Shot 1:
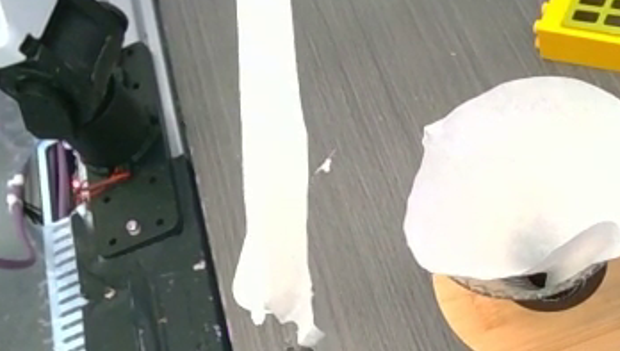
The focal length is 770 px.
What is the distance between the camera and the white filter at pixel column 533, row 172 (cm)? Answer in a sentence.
From where the picture was taken, the white filter at pixel column 533, row 172 is about 32.4 centimetres away.
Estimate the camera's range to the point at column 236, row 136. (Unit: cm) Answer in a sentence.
Measured from the camera, the point at column 236, row 136 is 61.9 centimetres away.
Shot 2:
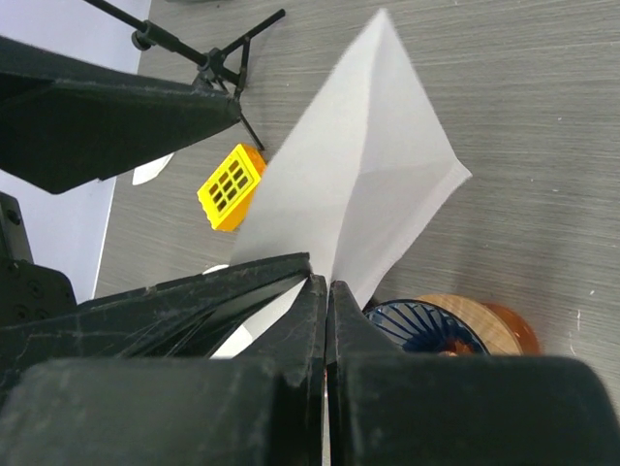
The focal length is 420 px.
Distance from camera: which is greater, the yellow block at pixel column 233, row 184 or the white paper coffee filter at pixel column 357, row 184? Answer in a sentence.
Of the yellow block at pixel column 233, row 184 and the white paper coffee filter at pixel column 357, row 184, the one farther from the camera is the yellow block.
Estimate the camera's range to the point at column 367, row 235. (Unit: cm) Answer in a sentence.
In this image, the depth of the point at column 367, row 235 is roughly 14.7 centimetres.
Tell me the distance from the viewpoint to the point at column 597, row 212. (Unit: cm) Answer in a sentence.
The range from the camera to the point at column 597, row 212 is 33.4 centimetres.
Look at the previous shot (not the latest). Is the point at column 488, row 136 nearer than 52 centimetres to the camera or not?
Yes.
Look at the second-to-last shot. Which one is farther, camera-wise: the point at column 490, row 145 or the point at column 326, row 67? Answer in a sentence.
As for the point at column 490, row 145 and the point at column 326, row 67, the farther away is the point at column 326, row 67.
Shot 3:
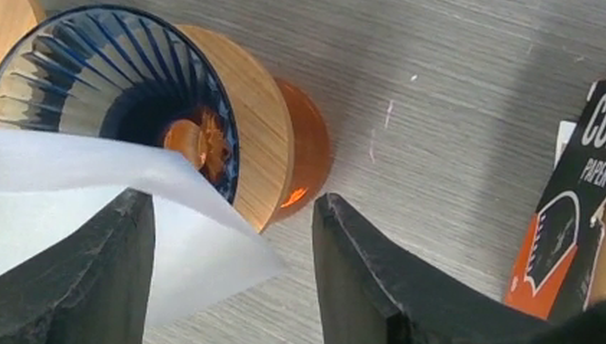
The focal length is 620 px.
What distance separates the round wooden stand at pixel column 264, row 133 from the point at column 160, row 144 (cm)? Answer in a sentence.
The vector from the round wooden stand at pixel column 264, row 133 to the point at column 160, row 144 has a length of 5.6 centimetres.
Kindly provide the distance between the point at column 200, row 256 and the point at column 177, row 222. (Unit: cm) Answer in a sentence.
The real-world distance between the point at column 200, row 256 and the point at column 177, row 222 is approximately 1.3 centimetres.
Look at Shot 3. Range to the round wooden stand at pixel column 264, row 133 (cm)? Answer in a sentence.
The round wooden stand at pixel column 264, row 133 lies at roughly 23.7 centimetres from the camera.
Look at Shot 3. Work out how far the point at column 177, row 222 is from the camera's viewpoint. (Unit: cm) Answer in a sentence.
The point at column 177, row 222 sits 16.9 centimetres from the camera.
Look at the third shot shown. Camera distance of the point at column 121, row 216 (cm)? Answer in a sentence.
The point at column 121, row 216 appears at a camera distance of 11.8 centimetres.
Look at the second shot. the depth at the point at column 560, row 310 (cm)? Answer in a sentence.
The point at column 560, row 310 appears at a camera distance of 34.1 centimetres.
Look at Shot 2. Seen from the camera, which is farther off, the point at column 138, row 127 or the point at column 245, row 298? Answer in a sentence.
Of the point at column 138, row 127 and the point at column 245, row 298, the more remote from the camera is the point at column 138, row 127.
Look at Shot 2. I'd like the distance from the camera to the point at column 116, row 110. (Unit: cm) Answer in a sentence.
Along the camera's viewing axis, the point at column 116, row 110 is 13.4 centimetres out.
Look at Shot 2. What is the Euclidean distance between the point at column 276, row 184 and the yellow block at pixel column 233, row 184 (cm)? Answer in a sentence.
The 3D distance between the point at column 276, row 184 and the yellow block at pixel column 233, row 184 comes to 41.6 centimetres.
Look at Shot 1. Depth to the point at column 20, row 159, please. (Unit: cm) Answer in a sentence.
The camera sees the point at column 20, row 159 at a depth of 68.6 centimetres.
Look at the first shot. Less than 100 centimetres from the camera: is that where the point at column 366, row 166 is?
Yes.
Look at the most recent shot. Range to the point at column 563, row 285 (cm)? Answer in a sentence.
From the look of it, the point at column 563, row 285 is 26.3 centimetres from the camera.
